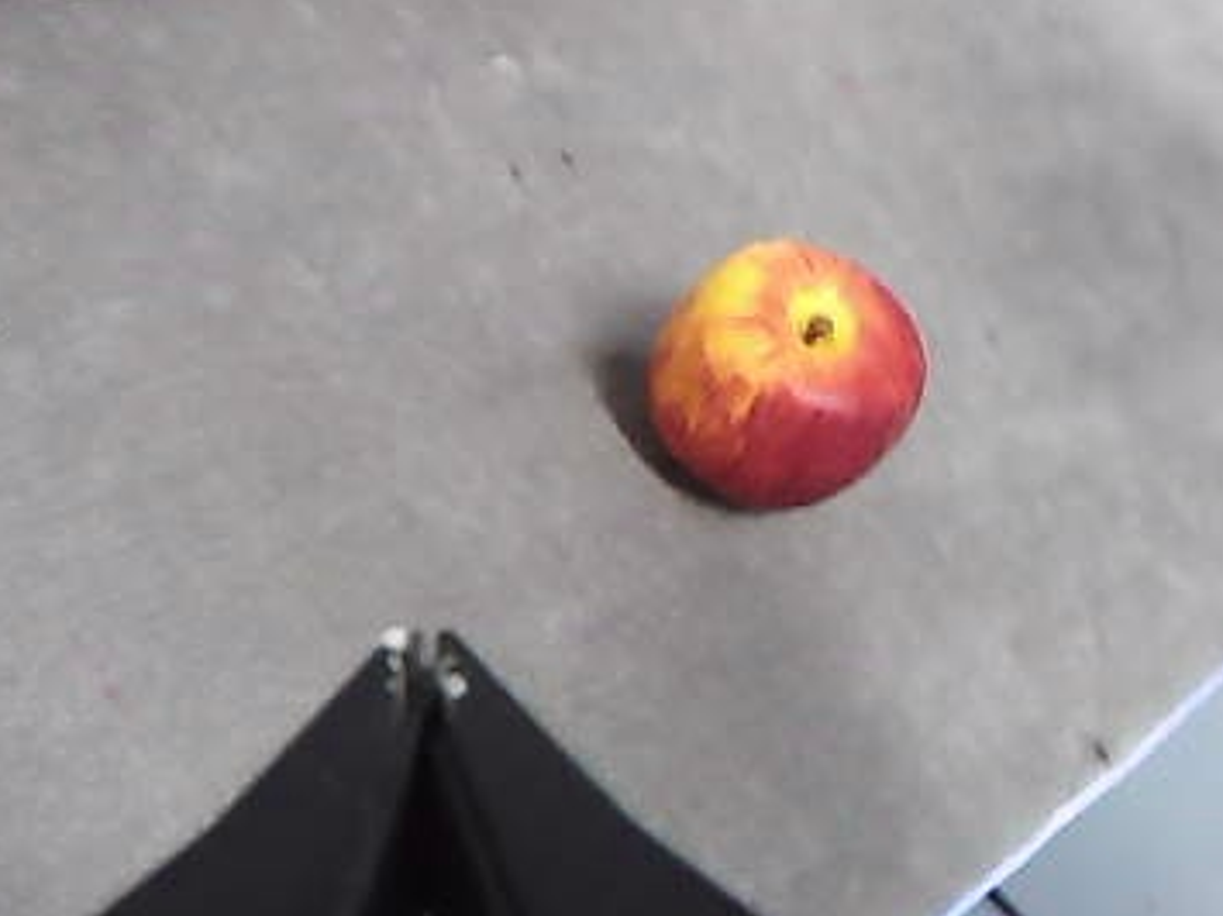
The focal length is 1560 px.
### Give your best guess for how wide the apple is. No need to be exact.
Close to 3 inches.

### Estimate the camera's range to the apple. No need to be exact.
17 inches, roughly.

